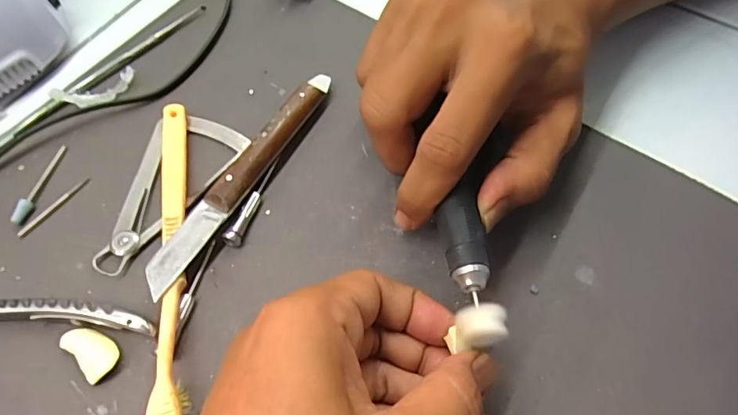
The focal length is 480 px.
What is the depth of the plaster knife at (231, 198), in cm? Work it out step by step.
Edges: (325, 76), (149, 289)
True size parallel to the image plane ≈ 14.2 cm
Apparent size = √((325 − 149)² + (289 − 76)²) = 276 px
Depth = focal length × true size / apparent size = 480 × 14.2 / 276 = 24.7 cm
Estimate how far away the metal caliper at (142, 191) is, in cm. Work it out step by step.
Edges: (232, 129), (95, 270)
True size parallel to the image plane ≈ 10.2 cm
Apparent size = √((232 − 95)² + (270 − 129)²) = 197 px
Depth = focal length × true size / apparent size = 480 × 10.2 / 197 = 24.9 cm
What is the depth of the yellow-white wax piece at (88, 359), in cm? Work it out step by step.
Edges: (71, 329), (108, 376)
True size parallel to the image plane ≈ 2.6 cm
Apparent size = √((108 − 71)² + (376 − 329)²) = 60 px
Depth = focal length × true size / apparent size = 480 × 2.6 / 60 = 20.8 cm
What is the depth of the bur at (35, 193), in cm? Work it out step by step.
Edges: (65, 146), (13, 226)
True size parallel to the image plane ≈ 5.0 cm
Apparent size = √((65 − 13)² + (226 − 146)²) = 95 px
Depth = focal length × true size / apparent size = 480 × 5.0 / 95 = 25.3 cm
